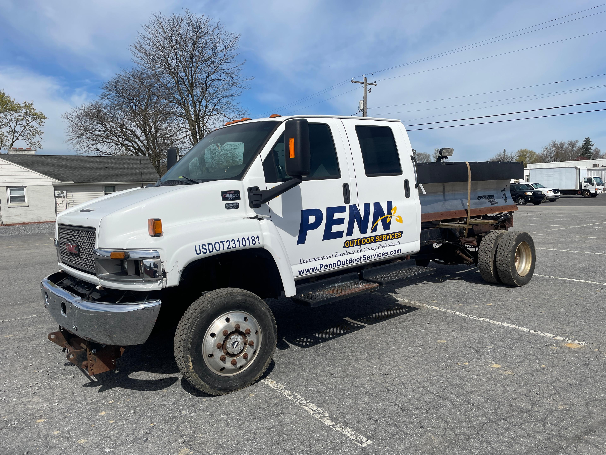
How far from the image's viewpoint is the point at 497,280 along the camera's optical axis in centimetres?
701

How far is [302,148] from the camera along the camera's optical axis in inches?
146

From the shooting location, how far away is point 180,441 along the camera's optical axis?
3053mm

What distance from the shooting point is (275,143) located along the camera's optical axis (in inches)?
165

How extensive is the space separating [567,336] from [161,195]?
14.3ft

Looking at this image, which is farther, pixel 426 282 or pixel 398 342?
pixel 426 282

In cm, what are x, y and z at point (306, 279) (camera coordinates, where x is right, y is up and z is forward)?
(4, -53, 458)

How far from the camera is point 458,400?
3473 millimetres

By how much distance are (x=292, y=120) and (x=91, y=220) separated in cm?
178

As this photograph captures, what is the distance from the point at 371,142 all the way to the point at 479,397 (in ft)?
9.40

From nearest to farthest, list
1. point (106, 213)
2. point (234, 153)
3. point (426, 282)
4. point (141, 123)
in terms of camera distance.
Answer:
point (106, 213)
point (234, 153)
point (426, 282)
point (141, 123)

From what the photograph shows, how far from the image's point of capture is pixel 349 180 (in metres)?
4.70

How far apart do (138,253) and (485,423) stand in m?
2.76

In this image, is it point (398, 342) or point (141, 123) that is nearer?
point (398, 342)

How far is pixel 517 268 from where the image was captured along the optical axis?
7164 mm

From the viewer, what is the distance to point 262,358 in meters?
3.82

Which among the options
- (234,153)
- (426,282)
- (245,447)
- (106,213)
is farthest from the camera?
(426,282)

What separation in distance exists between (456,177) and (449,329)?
2.44 meters

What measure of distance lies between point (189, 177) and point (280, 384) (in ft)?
7.02

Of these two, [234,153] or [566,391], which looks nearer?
[566,391]

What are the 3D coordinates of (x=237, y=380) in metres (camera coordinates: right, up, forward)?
(-0.54, -1.26, 3.69)

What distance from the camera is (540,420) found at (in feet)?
10.4

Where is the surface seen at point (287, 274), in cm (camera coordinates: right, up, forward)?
(-14, -42, 406)
